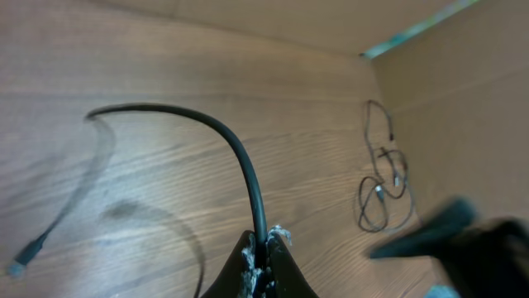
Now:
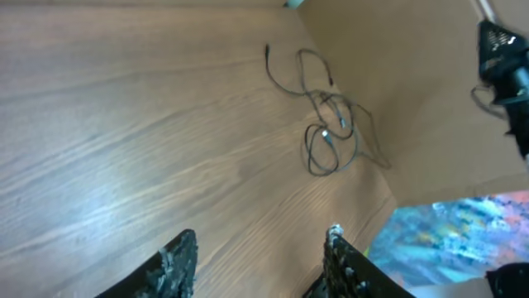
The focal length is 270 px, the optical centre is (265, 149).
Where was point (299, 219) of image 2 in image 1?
[341, 273]
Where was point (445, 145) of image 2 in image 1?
hidden
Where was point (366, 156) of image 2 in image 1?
[414, 223]
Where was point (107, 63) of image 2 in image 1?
[203, 78]
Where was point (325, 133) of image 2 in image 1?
[378, 188]
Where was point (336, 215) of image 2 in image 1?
[376, 277]
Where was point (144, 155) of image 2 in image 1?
[216, 173]
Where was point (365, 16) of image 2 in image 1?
[443, 83]
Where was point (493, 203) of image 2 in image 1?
out of view
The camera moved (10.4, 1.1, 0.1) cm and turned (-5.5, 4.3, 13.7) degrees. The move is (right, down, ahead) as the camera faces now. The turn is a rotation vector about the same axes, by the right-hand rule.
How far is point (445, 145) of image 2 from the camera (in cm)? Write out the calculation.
Same point in image 1: hidden, so can't triangulate
Estimated depth ≈ 79.9 cm
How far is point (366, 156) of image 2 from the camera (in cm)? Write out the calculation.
Same point in image 1: (414, 223)
Lens distortion: small
With the camera's turn undone = (414, 223) rotated by (5.5, -4.3, -13.7) degrees = (396, 161)
Parallax in x = 396 - 366 = 30 px
Pixels from centre = 396 - 265 = 131 px
Depth = (focal length * move right - pixels from centre * move ahead) / parallax = (270 * 10.4 - 131 * 0.1) / 30 = (2808 - 13.1) / 30 = 2794.9 / 30 = 93.2 cm
